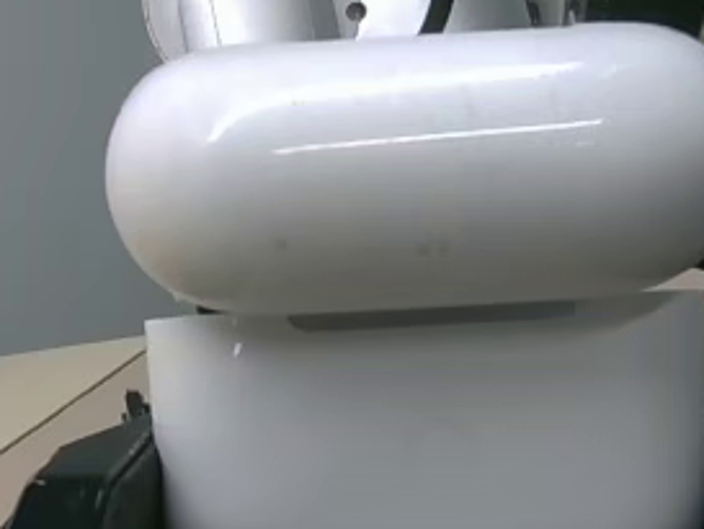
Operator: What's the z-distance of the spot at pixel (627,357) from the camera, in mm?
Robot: 84
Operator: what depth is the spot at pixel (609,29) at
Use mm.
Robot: 81
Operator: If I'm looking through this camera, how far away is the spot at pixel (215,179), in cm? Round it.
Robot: 8
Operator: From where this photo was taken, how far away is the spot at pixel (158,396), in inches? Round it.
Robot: 4
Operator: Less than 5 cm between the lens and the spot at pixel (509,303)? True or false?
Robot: false
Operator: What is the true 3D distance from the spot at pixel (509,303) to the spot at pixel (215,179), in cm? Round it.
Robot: 3
